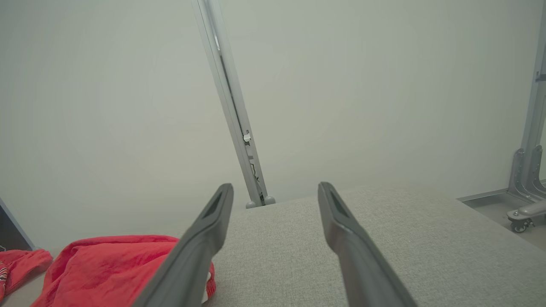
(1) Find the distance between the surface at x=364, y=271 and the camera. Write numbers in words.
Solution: Six centimetres
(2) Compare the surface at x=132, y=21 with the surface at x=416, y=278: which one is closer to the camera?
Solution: The surface at x=416, y=278
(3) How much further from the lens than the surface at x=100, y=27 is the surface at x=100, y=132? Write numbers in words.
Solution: Ten centimetres
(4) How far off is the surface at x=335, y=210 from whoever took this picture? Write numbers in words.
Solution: Eight centimetres
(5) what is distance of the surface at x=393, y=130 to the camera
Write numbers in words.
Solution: Seventy centimetres
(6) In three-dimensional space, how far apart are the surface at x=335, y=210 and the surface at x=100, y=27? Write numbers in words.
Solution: Eighty-five centimetres
